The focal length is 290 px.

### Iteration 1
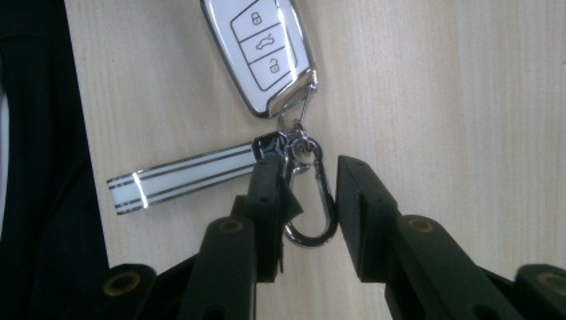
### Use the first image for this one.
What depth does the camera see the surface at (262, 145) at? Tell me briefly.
About 127 mm.

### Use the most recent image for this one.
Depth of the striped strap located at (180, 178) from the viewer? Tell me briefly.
138 mm from the camera.


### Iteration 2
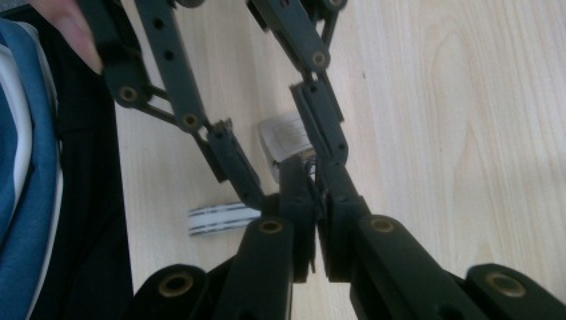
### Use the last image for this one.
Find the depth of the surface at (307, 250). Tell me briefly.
81 mm from the camera.

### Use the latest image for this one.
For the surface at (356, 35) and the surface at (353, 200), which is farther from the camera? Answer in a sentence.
That would be the surface at (356, 35).

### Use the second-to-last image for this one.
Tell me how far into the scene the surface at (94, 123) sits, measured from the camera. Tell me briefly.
Roughly 148 mm.

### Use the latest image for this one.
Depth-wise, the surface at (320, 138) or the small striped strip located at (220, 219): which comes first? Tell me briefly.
The surface at (320, 138), it seems.

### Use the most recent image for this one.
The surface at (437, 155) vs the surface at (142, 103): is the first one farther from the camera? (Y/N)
Y

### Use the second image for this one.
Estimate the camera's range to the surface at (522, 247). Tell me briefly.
204 mm, roughly.

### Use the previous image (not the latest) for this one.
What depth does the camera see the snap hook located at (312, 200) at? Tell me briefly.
About 140 mm.

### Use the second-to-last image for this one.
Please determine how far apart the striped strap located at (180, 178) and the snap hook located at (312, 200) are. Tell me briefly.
About 64 mm.

